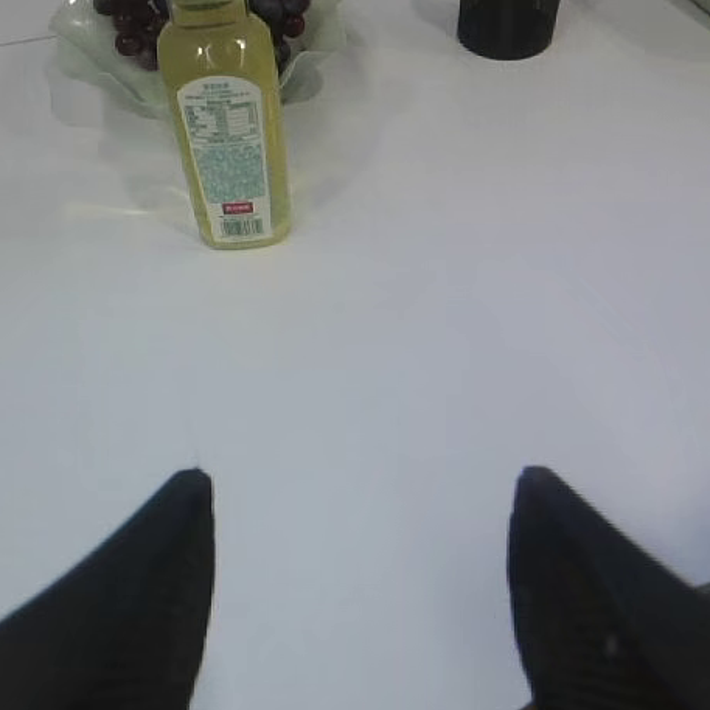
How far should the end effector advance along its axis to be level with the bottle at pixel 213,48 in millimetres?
312 mm
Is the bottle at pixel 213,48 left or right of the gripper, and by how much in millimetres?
Left by 73 mm
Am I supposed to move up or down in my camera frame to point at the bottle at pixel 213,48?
Up
